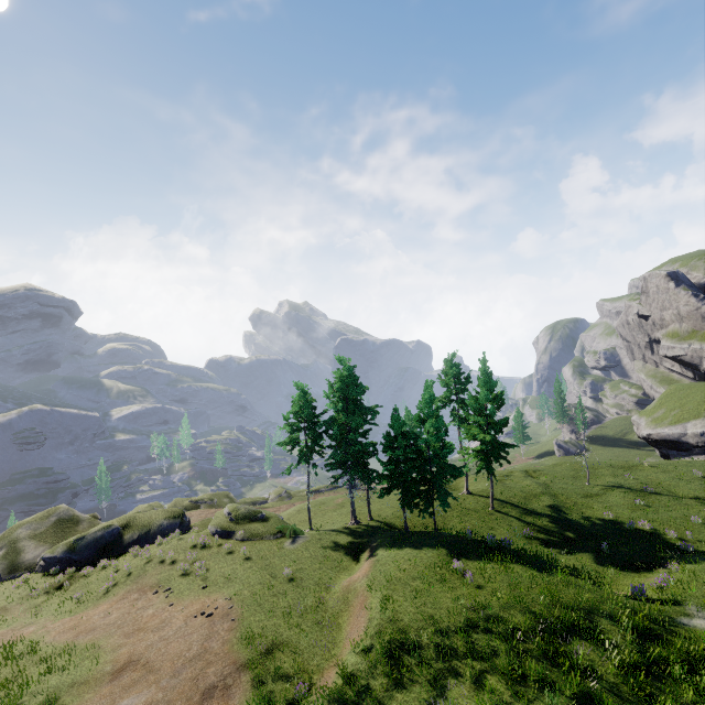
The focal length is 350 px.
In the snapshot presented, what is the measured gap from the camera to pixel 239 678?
1531cm

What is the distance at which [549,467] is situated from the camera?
40.9 meters

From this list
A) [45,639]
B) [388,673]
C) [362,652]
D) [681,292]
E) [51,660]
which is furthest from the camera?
[681,292]

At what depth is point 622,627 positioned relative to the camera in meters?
14.1

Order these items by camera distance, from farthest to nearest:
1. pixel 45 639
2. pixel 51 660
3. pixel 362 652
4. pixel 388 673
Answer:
pixel 45 639 → pixel 51 660 → pixel 362 652 → pixel 388 673

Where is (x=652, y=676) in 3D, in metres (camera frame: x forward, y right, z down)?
(12.28, 10.46, 11.30)

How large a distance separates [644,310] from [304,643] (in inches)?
3289

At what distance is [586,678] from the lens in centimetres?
1220

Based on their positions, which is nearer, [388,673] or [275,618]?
[388,673]

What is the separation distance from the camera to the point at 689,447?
148ft

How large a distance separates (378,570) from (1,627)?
83.3 feet

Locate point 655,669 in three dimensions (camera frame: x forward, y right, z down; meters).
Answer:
(12.59, 10.84, 11.31)

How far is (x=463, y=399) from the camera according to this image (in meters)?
33.9

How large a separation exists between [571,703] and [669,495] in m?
28.9

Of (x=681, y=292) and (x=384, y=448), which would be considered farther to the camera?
(x=681, y=292)

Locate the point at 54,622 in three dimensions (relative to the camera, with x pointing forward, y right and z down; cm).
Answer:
(2216, -1873, 1700)

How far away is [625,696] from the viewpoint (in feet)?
37.8

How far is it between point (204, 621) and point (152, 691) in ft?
13.0

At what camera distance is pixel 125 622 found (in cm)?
2030

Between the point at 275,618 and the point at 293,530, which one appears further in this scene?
the point at 293,530

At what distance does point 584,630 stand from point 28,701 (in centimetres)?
2379

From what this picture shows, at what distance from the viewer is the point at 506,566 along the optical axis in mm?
18688

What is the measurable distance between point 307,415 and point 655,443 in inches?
1998
